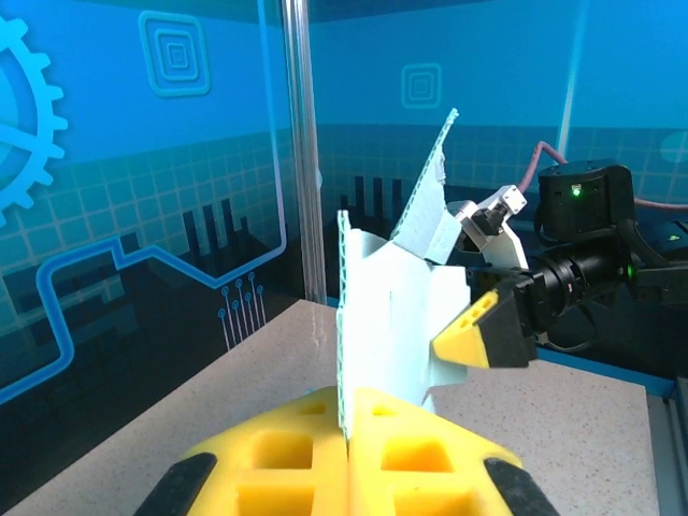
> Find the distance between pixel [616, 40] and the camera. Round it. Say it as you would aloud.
Fifty-eight centimetres.
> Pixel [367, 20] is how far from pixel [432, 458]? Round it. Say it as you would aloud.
Eighty-three centimetres.
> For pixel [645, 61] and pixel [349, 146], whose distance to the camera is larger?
Pixel [349, 146].
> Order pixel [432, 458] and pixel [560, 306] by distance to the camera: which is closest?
Pixel [432, 458].
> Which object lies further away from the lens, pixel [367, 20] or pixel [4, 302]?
Pixel [367, 20].
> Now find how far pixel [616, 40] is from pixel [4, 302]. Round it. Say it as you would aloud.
Eighty-seven centimetres.
